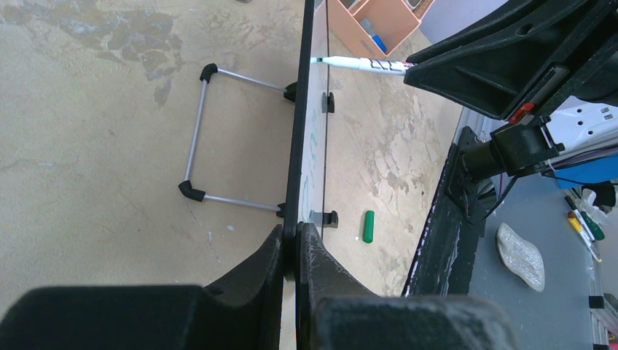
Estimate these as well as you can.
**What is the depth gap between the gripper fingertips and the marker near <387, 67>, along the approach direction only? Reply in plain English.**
0.146 meters or so.

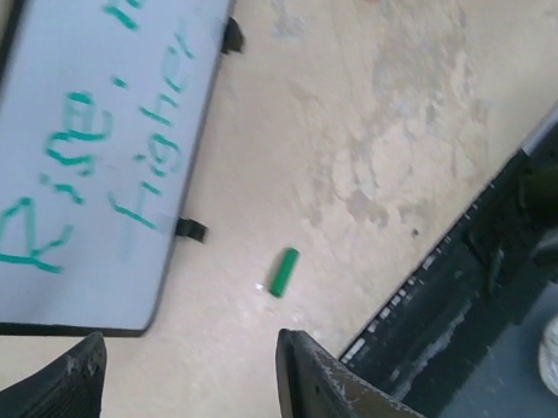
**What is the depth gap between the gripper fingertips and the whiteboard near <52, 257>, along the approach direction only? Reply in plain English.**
0.079 meters or so.

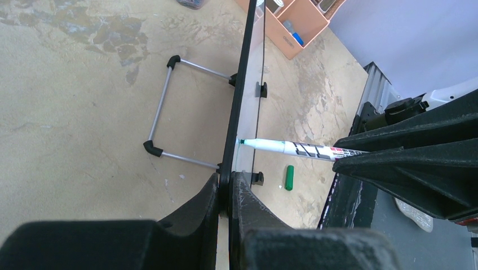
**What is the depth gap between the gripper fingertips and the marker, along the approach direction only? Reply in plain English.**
0.027 meters or so.

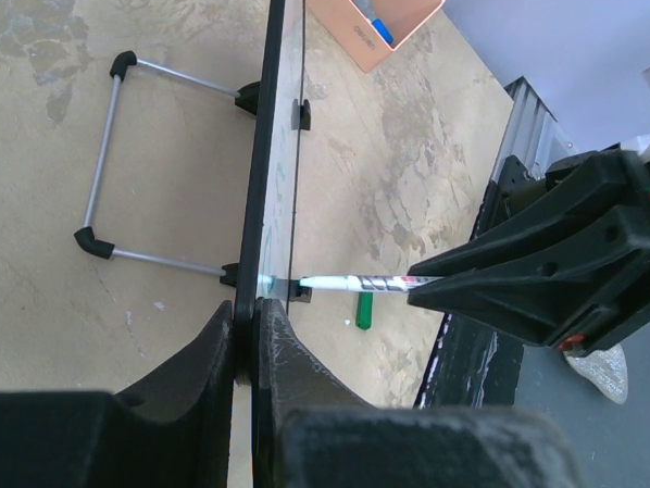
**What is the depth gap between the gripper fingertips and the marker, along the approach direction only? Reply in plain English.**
0.087 meters or so.

